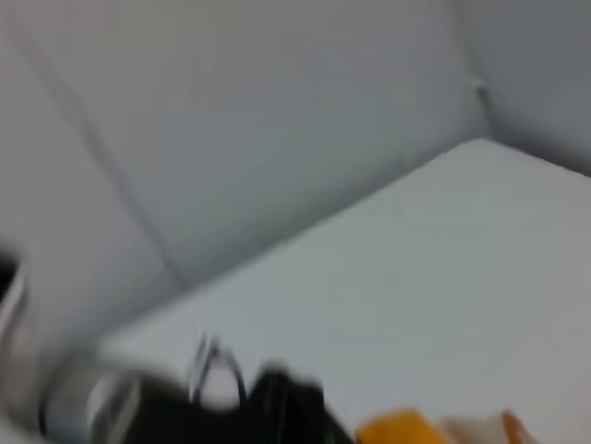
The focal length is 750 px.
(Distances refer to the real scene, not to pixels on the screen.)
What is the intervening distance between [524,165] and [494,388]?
1.056ft

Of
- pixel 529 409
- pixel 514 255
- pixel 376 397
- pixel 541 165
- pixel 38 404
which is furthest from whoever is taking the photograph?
pixel 541 165

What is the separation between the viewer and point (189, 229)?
86.5 cm

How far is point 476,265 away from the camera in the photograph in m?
0.642

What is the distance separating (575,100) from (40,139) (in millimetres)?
527

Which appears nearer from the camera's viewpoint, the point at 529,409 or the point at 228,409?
the point at 228,409

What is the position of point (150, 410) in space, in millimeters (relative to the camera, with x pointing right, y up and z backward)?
(-67, -87, -351)

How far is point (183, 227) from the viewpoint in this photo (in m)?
0.862

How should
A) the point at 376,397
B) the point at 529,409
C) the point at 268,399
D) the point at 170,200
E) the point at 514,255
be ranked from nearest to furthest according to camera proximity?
the point at 268,399 → the point at 529,409 → the point at 376,397 → the point at 514,255 → the point at 170,200

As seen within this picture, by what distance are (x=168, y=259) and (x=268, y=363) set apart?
0.267 m

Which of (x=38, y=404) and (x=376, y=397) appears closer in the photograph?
(x=38, y=404)

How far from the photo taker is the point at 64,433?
0.368m

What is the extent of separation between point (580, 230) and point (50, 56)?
0.528 m

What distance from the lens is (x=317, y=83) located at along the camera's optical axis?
0.848 metres

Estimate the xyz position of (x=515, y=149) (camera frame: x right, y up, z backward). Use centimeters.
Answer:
(25.2, 8.3, -86.1)

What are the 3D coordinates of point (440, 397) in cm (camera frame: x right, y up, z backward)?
(10.1, -12.2, -52.0)

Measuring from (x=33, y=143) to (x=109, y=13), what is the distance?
0.152 meters

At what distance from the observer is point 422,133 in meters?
0.900

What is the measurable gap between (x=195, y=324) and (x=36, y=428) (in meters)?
0.383

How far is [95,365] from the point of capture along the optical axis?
0.388m

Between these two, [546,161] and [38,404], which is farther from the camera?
[546,161]

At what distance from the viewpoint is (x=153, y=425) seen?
345mm

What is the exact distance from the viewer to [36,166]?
80.1 centimetres
